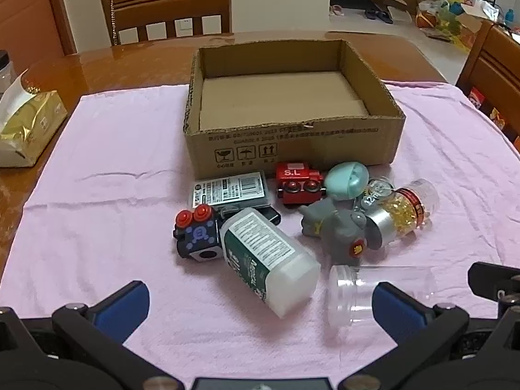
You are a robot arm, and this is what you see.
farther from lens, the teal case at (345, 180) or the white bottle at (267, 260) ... the teal case
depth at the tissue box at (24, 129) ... 409 millimeters
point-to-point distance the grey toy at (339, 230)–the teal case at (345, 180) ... 89 millimeters
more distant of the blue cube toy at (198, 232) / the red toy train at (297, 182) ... the red toy train
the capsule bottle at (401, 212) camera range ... 317 millimeters
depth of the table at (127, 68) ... 619 millimeters
